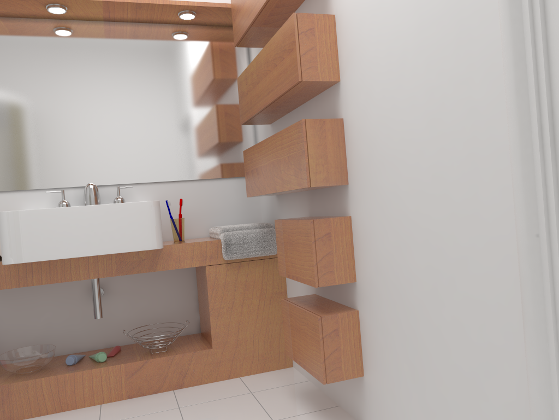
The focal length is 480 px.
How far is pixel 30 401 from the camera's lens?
2.16 metres

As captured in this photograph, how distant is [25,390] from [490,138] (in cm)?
216

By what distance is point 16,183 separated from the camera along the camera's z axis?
97.4 inches

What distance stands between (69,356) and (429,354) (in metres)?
1.76

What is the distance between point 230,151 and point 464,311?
1867 mm

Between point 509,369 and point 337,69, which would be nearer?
point 509,369

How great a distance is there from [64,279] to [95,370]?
449 mm

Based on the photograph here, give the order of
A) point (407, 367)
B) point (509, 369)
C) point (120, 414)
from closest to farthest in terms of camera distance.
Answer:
point (509, 369), point (407, 367), point (120, 414)

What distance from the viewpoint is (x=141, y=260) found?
91.6 inches

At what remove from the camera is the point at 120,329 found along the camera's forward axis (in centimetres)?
263

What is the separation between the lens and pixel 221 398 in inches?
87.2

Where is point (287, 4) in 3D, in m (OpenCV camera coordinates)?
(0.03, -0.87, 2.06)

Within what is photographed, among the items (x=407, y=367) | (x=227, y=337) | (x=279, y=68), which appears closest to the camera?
(x=407, y=367)

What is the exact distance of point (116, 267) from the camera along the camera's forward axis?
2.29 metres

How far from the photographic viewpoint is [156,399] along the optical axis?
227 cm

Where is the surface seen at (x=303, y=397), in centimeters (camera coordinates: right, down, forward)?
(11, 83, 215)

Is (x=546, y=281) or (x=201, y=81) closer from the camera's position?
(x=546, y=281)

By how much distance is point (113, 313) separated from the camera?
262cm

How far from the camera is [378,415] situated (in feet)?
5.61

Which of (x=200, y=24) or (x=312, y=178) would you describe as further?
(x=200, y=24)

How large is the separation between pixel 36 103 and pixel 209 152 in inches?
36.5

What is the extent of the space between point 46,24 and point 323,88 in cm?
162

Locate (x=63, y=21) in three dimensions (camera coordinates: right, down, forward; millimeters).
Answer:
(-1144, -997, 2559)
